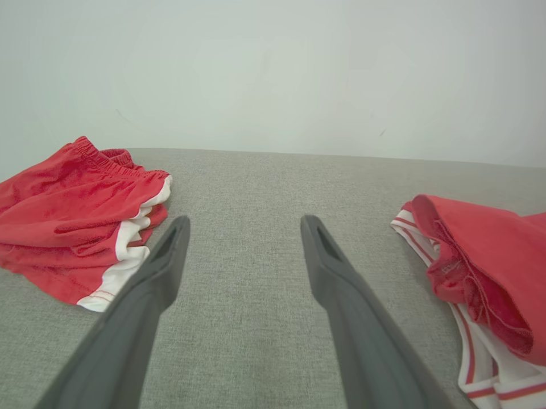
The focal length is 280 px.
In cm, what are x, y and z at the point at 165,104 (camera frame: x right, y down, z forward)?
(-23.3, -21.9, 58.0)

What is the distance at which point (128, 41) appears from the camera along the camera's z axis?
51.9 centimetres

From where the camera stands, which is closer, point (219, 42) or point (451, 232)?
point (451, 232)

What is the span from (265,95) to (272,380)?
0.541m

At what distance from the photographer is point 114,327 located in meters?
0.060

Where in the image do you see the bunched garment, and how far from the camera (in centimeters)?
(71, 210), 25.0 centimeters

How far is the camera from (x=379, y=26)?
54.0 centimetres

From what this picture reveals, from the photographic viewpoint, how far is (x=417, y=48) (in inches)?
22.10

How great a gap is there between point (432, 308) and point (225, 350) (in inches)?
6.27

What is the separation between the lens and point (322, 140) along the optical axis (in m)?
0.639

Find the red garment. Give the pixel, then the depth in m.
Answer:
(515, 283), 0.187 m

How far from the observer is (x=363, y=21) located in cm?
53.4

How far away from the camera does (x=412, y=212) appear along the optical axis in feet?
0.898

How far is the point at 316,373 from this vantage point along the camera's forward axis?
17.2 centimetres

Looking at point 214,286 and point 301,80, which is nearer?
point 214,286

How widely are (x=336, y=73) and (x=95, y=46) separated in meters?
0.490

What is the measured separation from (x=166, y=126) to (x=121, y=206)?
0.404 metres

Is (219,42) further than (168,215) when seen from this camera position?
Yes

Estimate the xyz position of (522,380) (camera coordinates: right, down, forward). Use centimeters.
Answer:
(15.1, 10.6, 16.6)
